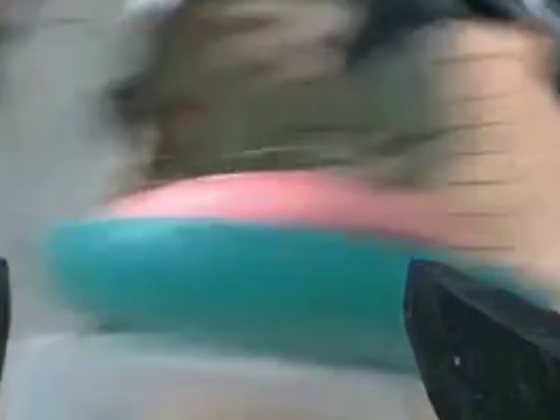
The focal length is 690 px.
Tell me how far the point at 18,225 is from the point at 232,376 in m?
1.50

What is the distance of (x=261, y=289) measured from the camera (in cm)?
23.7

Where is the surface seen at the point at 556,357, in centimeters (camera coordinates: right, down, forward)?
(2.9, 1.5, 8.0)

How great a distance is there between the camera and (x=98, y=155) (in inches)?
70.36

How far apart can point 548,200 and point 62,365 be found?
35.2 centimetres

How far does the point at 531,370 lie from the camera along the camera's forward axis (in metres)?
0.09

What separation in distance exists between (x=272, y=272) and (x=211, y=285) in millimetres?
22

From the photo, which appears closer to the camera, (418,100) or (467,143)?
(418,100)

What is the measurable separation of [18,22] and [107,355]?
2151mm

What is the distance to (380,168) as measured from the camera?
0.49 meters

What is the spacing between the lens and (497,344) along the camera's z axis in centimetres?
9.0

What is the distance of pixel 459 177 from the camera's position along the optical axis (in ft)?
1.76

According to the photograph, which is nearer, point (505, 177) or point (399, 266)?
point (399, 266)

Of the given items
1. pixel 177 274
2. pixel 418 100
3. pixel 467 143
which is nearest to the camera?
pixel 177 274

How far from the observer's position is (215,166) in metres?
0.50

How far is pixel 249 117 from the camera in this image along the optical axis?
46.9 cm

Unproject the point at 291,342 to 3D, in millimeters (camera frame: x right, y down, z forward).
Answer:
(3, 47, 251)

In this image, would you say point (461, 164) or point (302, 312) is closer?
point (302, 312)

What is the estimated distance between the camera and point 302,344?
0.25 m

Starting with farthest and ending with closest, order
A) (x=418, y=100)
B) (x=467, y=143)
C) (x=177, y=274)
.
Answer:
(x=467, y=143), (x=418, y=100), (x=177, y=274)

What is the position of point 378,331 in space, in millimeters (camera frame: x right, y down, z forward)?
(32, 42, 251)

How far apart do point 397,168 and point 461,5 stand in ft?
0.66

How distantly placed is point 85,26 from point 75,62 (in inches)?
6.77
